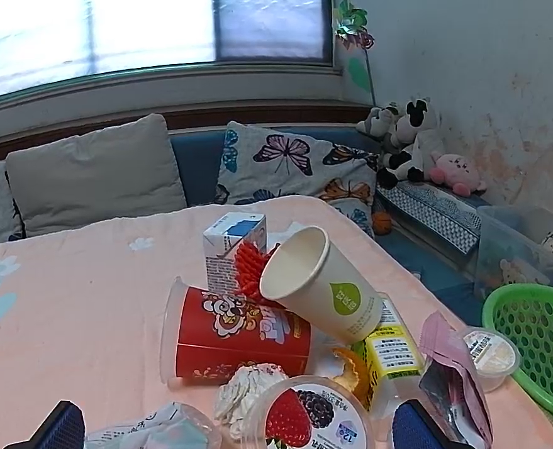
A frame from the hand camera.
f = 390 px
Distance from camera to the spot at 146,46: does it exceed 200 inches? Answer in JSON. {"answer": false}
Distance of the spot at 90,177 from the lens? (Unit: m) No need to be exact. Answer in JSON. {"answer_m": 1.19}
